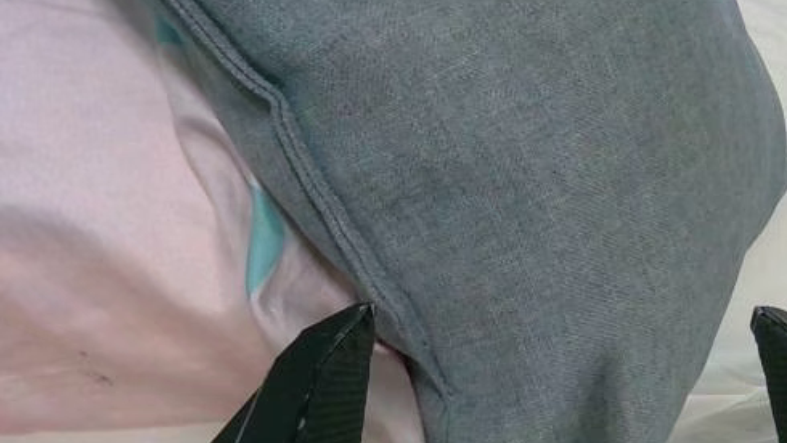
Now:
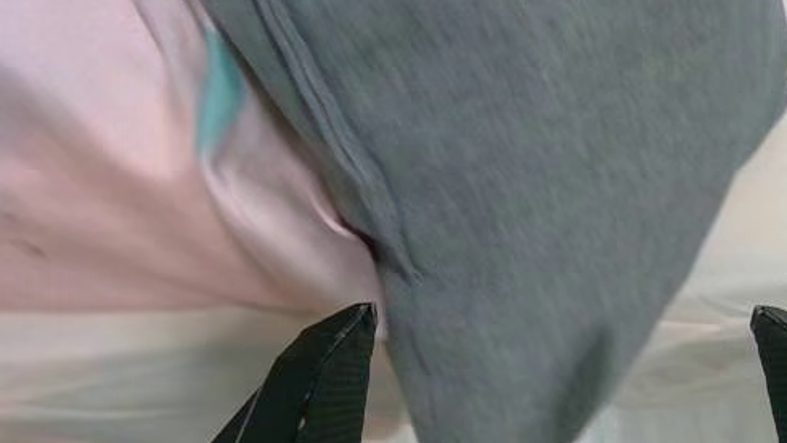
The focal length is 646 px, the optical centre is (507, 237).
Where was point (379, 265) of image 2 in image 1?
[414, 380]
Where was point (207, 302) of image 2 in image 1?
hidden
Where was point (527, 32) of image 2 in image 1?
[532, 178]
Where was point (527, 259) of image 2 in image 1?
[548, 374]
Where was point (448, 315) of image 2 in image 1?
[480, 429]
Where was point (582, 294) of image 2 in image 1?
[601, 401]
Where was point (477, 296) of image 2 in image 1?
[505, 411]
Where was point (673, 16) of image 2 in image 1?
[665, 139]
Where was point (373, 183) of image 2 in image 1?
[405, 317]
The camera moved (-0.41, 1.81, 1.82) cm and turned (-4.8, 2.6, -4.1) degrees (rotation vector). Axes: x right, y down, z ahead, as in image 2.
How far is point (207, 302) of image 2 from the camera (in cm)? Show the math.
Same point in image 1: hidden, so can't triangulate
Depth ~ 26.1 cm
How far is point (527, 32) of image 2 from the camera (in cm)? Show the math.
Same point in image 1: (532, 178)
Lens distortion: small
Without the rotation = (532, 178) rotated by (4.8, -2.6, 4.1) degrees = (509, 124)
Disparity in y = 124 - 32 = 92 px
Pixels from centre = 124 - 237 = -113 px
Depth = (focal length * move down - pixels from centre * move ahead) / disparity = (646 * 1.81 - (-113) * 1.82) / 92 = (1169.26 - (-205.66)) / 92 = 1374.92 / 92 = 14.9 cm
